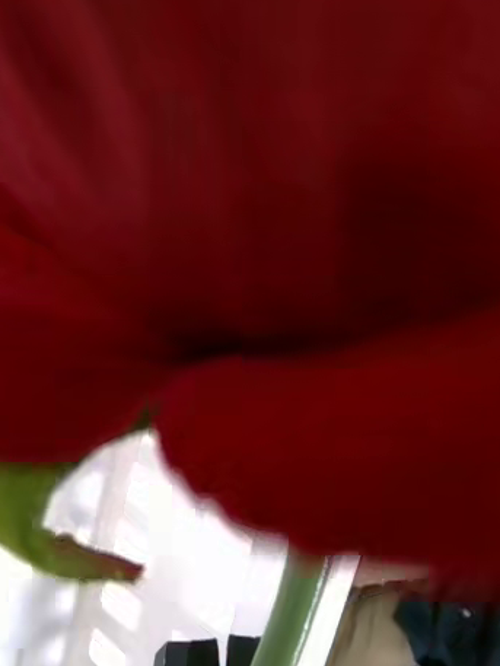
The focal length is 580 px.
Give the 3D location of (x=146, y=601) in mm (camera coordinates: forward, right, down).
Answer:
(215, -40, 105)

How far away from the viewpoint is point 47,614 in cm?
21.5

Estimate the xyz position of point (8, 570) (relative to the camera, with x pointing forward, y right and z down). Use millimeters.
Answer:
(198, -88, 87)

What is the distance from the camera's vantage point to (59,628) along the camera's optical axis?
0.220 m

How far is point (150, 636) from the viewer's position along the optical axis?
21.3 centimetres

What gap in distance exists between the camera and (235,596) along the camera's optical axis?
0.192 m

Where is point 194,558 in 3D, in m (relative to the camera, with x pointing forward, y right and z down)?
(0.204, -0.020, 0.083)

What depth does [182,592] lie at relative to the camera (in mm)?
207

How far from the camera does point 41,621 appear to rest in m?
0.214

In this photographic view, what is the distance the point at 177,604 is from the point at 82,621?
0.152 feet

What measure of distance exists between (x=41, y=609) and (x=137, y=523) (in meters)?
0.052

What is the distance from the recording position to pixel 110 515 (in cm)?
21.8

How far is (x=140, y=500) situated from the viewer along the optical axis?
0.704 ft

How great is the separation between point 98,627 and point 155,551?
45 mm

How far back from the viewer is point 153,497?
213 mm
